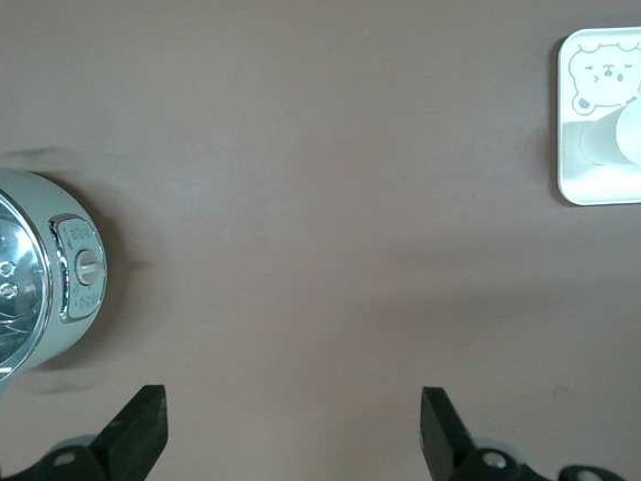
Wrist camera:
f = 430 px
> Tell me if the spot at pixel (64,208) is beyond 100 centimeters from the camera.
no
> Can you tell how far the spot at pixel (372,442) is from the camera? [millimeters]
591
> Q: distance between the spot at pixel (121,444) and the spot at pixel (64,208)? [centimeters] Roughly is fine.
46
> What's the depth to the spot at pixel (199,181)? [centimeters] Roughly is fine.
57
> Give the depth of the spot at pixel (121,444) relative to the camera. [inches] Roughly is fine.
5
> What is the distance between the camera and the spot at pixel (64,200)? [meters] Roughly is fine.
0.51
